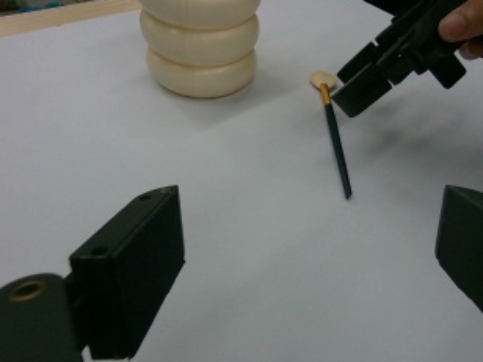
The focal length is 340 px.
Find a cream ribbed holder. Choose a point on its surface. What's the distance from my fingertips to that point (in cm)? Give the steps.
Where the fingertips would meet: at (312, 202), depth ≈ 11.4 cm
Cream ribbed holder: at (199, 25), depth ≈ 26.0 cm
Forward = object depth - fingertip depth = 26.0 - 11.4 = 14.6 cm
Right of the fingertips ≈ -7.4 cm
Down from the fingertips ≈ -12.6 cm
Straight-line distance = sqrt(forward^2 + right^2 + down^2) = sqrt(14.6^2 + (-7.4)^2 + (-12.6)^2) = 20.7 cm
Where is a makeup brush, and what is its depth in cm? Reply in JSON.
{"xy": [323, 82], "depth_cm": 35.0}
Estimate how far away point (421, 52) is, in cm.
21.4
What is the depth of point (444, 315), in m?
0.207
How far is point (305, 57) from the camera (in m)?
0.392
